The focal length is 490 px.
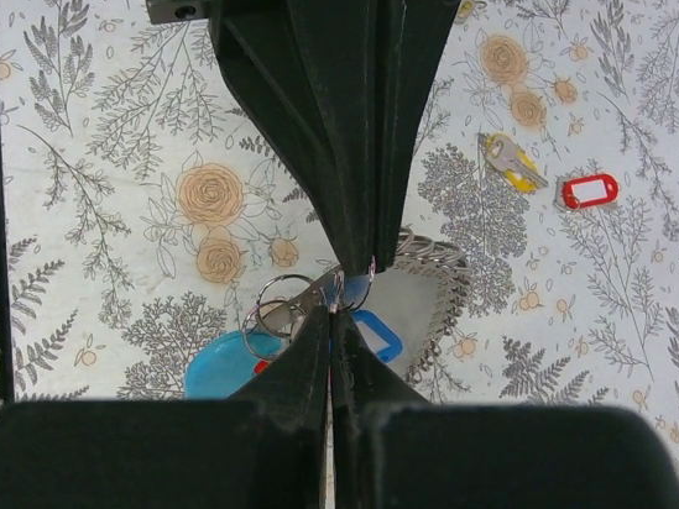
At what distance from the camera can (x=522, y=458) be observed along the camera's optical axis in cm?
3.2

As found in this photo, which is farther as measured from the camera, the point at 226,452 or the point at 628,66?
the point at 628,66

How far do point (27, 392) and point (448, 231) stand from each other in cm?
26.9

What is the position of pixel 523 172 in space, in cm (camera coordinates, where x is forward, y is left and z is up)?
(34.8, -13.2, 5.9)

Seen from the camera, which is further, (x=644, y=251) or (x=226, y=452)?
(x=644, y=251)

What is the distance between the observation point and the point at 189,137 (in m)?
0.297

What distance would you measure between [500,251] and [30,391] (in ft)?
0.987

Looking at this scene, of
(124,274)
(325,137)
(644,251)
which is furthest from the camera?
(644,251)

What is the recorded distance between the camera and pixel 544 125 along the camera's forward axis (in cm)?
36.2

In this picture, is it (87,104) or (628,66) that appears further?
(628,66)

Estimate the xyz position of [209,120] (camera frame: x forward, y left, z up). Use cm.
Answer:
(30.2, 8.1, 8.4)

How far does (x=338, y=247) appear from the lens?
145 mm

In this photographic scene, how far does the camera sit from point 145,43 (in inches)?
11.77

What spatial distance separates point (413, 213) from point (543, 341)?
0.128m

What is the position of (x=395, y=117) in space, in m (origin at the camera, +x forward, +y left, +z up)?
(0.117, -0.013, 0.033)

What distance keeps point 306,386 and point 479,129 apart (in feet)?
1.000

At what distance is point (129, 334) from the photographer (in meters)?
0.273

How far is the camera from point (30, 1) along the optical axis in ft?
0.939

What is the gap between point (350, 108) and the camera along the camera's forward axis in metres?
0.111

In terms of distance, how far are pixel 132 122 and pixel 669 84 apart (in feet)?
1.359

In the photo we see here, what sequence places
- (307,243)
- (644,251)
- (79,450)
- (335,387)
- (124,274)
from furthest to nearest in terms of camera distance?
1. (644,251)
2. (307,243)
3. (124,274)
4. (335,387)
5. (79,450)

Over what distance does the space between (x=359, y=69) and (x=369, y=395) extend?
0.069m

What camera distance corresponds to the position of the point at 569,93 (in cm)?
37.2
